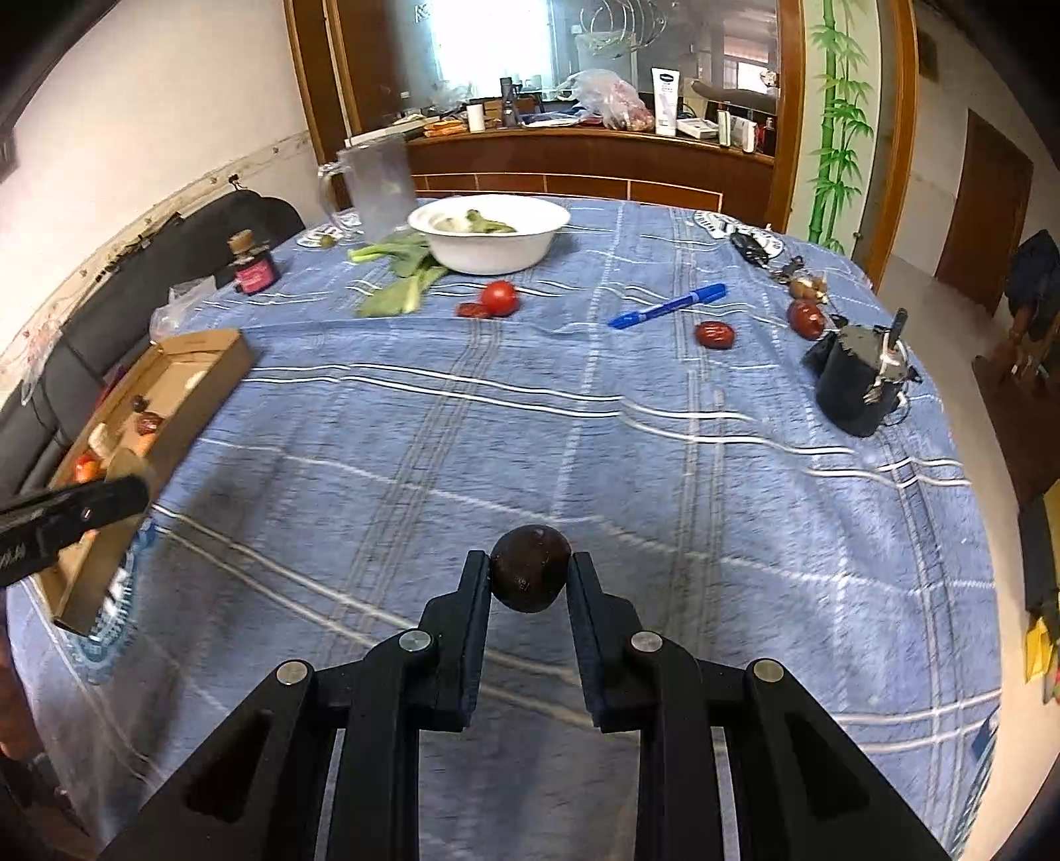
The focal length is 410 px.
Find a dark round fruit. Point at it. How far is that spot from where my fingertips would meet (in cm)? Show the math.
Where the fingertips would meet: at (527, 568), depth ≈ 12.9 cm
Dark round fruit: at (530, 567), depth ≈ 11.7 cm
Ahead = object depth − fingertip depth = 11.7 − 12.9 = -1.2 cm
Right of the fingertips ≈ 0.1 cm
Down from the fingertips ≈ -0.4 cm
Total distance = √(ahead² + right² + down²) = √((-1.2)² + 0.1² + (-0.4)²) = 1.3 cm
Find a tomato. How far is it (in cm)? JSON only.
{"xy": [501, 297], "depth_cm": 29.7}
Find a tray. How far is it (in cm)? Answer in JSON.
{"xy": [219, 355], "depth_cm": 26.9}
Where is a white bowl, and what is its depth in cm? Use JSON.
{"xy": [491, 255], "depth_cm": 32.4}
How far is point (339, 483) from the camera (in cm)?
21.8
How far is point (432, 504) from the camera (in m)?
0.206
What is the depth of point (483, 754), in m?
0.127
